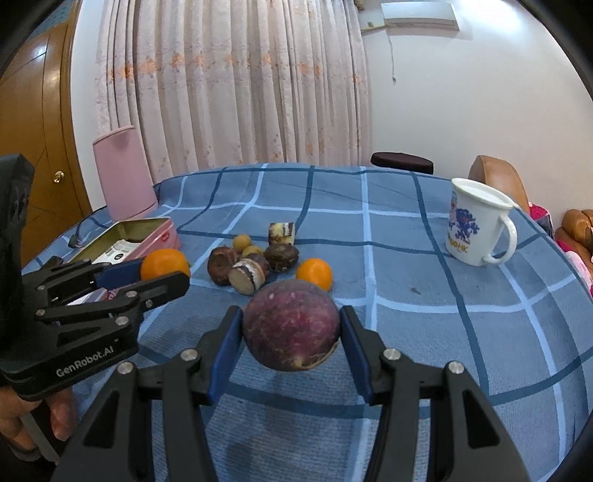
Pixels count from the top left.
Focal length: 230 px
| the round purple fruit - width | 5 cm. |
